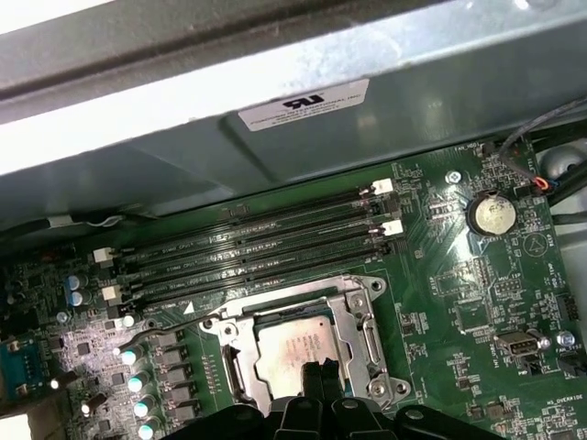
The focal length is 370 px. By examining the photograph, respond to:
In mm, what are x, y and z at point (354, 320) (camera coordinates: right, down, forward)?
(32, 49, 186)

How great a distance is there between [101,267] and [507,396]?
8.89 inches

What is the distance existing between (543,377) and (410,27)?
0.21m

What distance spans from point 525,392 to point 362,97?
18.5cm

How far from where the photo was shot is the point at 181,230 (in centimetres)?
20.2

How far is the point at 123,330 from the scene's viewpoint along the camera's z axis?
0.20m

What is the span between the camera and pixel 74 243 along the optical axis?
206 millimetres

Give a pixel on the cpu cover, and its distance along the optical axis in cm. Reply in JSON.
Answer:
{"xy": [359, 312], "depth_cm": 19.0}

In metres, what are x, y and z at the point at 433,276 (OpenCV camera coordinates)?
(0.074, 0.027, 0.191)

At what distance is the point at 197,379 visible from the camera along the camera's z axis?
0.20 m

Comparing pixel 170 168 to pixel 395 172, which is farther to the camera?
pixel 395 172

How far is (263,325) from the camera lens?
19.1 cm

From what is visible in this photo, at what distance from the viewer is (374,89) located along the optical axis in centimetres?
8.7

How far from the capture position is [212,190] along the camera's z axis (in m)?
0.17

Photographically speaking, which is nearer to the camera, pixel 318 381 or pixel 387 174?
pixel 318 381

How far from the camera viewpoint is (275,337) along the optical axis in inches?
7.45

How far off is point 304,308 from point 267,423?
0.09 metres

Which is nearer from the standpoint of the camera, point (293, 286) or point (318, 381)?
point (318, 381)
